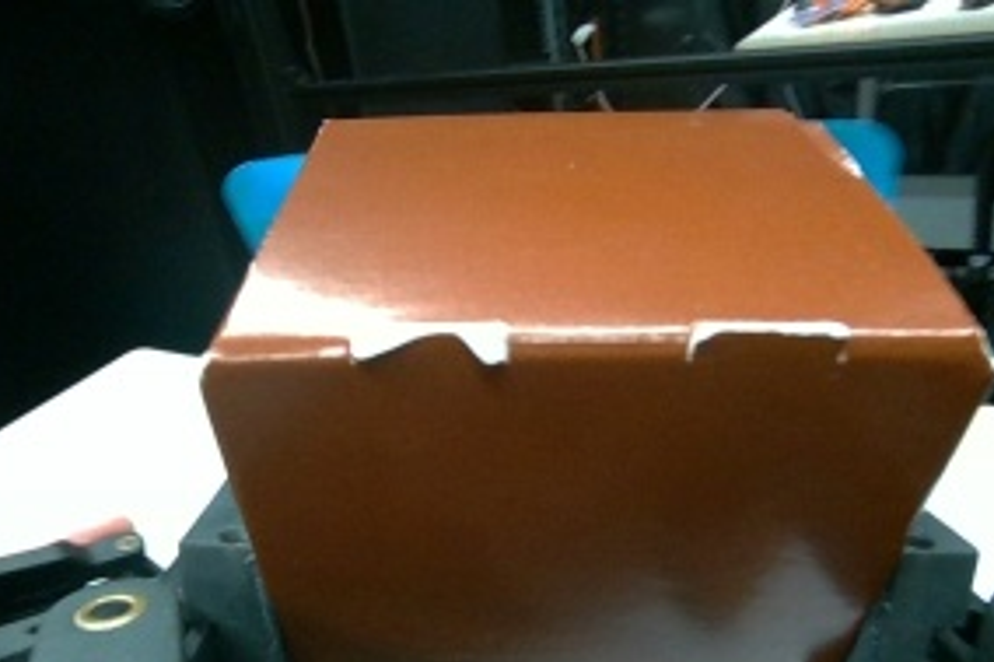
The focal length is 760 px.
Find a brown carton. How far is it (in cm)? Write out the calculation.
Location: (593, 527)
Edge pixels: (232, 476), (936, 476)
Apparent size = 936 - 232 = 704 px
Physical size ≈ 5.8 cm
Depth = focal length * physical size / apparent size = 760 * 5.8 / 704 = 6.3 cm
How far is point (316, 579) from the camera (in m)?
0.072
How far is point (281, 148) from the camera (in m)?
1.505
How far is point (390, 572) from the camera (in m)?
0.071
